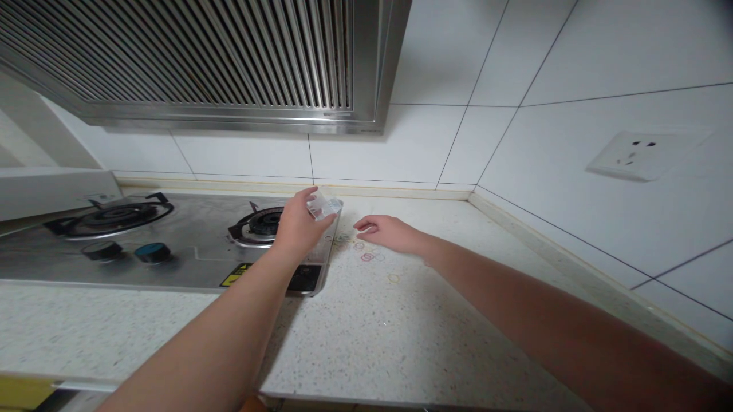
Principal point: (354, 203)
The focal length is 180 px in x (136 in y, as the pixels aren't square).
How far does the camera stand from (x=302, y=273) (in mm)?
311

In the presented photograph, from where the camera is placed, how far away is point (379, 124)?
501 mm

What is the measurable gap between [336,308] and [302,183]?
1.748 ft

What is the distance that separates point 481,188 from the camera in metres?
0.640

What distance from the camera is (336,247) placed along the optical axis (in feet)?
1.290

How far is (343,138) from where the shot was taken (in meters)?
0.553

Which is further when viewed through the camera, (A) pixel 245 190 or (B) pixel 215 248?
(A) pixel 245 190

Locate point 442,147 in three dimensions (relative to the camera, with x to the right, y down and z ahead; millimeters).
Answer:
(277, -234, 563)

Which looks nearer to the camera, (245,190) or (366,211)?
(366,211)

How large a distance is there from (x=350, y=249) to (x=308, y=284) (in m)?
0.127

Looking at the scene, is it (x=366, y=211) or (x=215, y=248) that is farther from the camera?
(x=366, y=211)

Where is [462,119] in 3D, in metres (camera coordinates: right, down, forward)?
(0.309, -0.318, 0.511)

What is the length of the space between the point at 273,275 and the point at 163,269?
0.264m

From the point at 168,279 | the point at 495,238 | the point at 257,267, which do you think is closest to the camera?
the point at 257,267

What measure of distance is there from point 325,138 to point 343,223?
355 millimetres

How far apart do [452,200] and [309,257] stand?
0.574m

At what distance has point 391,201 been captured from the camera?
0.649 meters

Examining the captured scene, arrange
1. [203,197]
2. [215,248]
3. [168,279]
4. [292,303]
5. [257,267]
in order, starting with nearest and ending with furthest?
[257,267]
[292,303]
[168,279]
[215,248]
[203,197]

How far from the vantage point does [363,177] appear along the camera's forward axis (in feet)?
2.138

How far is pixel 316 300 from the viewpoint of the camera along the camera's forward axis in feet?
0.913

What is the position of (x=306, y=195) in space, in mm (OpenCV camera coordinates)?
(-82, -19, 306)

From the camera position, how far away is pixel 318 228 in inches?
11.39

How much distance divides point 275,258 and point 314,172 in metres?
0.468
